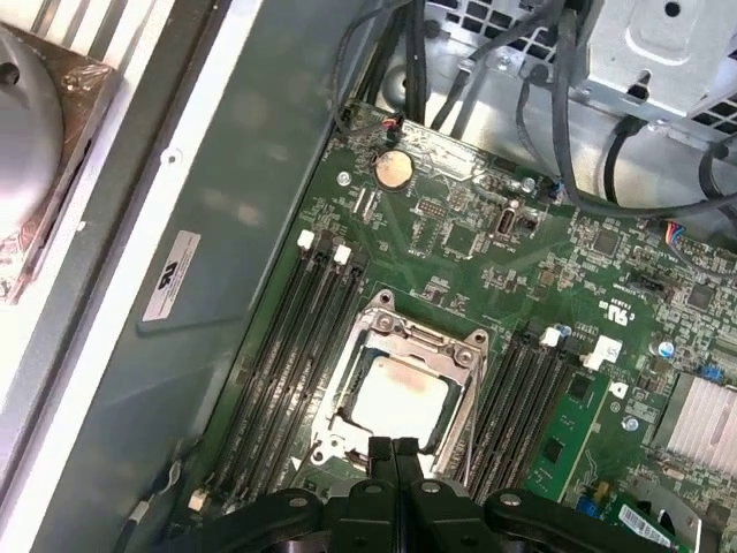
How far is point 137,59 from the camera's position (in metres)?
0.284

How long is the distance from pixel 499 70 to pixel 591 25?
3.84 inches

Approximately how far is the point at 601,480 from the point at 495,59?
243 millimetres

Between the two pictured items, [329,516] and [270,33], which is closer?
[329,516]

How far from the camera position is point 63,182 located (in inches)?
10.91

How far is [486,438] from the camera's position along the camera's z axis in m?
0.245

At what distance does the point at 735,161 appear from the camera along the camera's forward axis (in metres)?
0.263

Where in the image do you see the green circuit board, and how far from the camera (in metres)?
(460,242), 0.251 metres

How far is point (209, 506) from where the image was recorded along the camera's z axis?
23.4 centimetres

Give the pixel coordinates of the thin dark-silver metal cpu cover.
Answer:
[428, 341]

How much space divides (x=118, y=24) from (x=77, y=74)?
1.65 inches

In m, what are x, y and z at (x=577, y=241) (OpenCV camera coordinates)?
(0.116, -0.022, 0.249)

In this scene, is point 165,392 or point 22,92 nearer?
point 165,392

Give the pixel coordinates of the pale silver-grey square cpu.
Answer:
(397,396)

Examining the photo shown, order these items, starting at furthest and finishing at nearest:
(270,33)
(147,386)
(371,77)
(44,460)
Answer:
(371,77), (147,386), (270,33), (44,460)

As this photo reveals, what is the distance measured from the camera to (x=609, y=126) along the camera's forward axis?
0.263m

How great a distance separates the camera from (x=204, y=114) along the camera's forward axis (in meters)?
0.105

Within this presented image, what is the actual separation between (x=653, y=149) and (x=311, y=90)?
0.661 ft

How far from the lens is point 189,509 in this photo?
9.86 inches

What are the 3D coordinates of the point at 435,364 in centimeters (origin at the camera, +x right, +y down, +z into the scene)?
(3.7, 4.4, 24.2)
